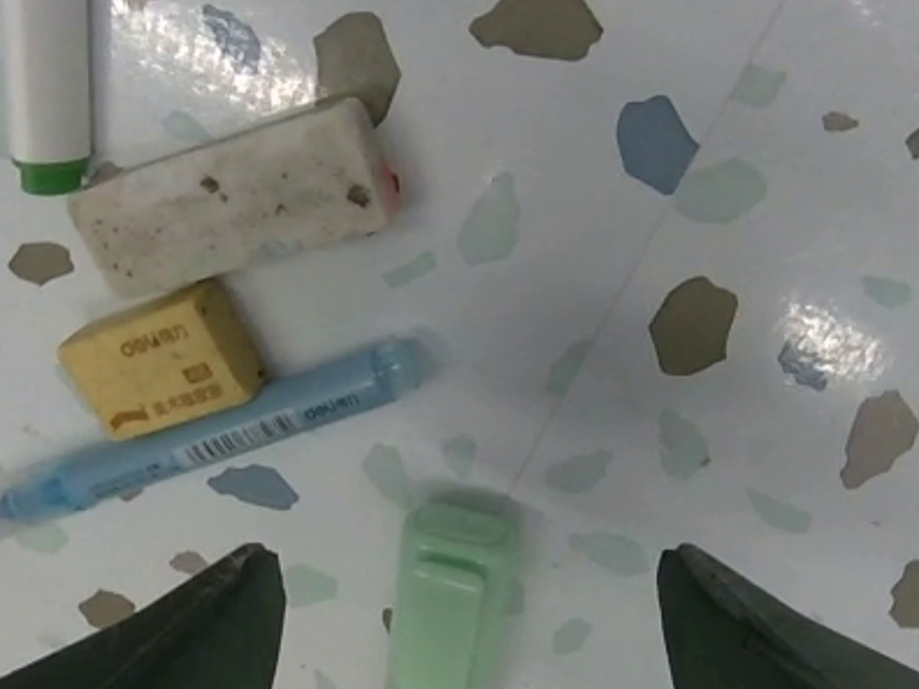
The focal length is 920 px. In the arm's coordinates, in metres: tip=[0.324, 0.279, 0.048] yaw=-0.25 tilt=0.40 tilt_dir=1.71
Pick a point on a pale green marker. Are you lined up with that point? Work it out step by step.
Pale green marker: pixel (460, 546)
Going straight down, the gripper lands at: (498, 450)
Gap right in the image ≈ -0.006 m
Gap up in the image ≈ -0.017 m
Image right, in the arm's axes = (cos(yaw), sin(yaw)) = (cos(-0.25), sin(-0.25)) = (0.969, -0.247)
Image up, in the arm's axes = (-sin(yaw), cos(yaw)) = (0.247, 0.969)
Move = gap right * image right + gap up * image up = -0.006 * (0.969, -0.247) + (-0.017) * (0.247, 0.969) = (-0.010, -0.015) m
Target = tip + move = (0.324, 0.279) + (-0.010, -0.015) = (0.314, 0.264) m
Length of the move = sqrt((-0.010)^2 + (-0.015)^2) = 0.018 m
Lined up (within 0.02 m)? 0.018 < 0.02, so yes
